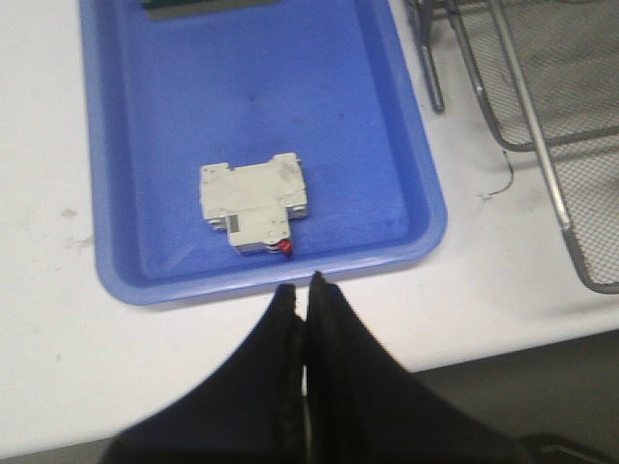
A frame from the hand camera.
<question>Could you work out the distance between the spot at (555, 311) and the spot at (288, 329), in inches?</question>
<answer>roughly 13 inches</answer>
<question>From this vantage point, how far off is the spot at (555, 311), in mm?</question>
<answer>The spot at (555, 311) sits about 353 millimeters away.</answer>
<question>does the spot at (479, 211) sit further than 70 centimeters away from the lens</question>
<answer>no</answer>
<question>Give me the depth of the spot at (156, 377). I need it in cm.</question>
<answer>It's 35 centimeters away.</answer>
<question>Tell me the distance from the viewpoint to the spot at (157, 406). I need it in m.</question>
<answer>About 0.34 meters.</answer>
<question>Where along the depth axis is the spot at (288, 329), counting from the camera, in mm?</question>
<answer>Looks like 98 millimeters.</answer>
